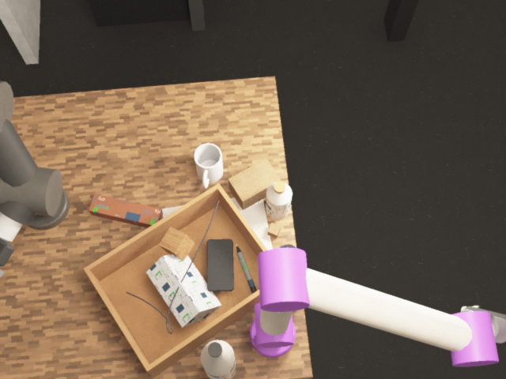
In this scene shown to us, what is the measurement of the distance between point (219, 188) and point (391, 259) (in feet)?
3.954

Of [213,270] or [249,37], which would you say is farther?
[249,37]

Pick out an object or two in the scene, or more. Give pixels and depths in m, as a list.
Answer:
- block [176,243]: 1.667 m
- box [252,183]: 1.783 m

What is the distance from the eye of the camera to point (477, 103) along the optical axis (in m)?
2.968

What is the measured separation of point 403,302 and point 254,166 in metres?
0.674

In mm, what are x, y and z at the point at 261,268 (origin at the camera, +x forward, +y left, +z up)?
(1174, -15, -140)

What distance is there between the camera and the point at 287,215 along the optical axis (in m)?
1.821

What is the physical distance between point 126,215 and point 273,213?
39.1 centimetres

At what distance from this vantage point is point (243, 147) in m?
1.900

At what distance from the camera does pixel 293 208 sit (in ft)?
9.113

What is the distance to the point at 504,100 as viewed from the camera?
2975mm

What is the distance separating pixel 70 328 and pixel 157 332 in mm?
224

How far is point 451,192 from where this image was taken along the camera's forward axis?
2.808 metres

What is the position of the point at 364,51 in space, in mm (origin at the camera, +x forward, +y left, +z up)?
(3070, -515, 636)

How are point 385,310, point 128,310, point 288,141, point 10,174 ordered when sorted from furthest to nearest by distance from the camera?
point 288,141 → point 128,310 → point 10,174 → point 385,310

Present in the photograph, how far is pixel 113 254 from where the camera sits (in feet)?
5.428

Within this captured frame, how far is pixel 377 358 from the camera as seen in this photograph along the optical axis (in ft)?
8.361

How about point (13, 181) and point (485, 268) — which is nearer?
point (13, 181)
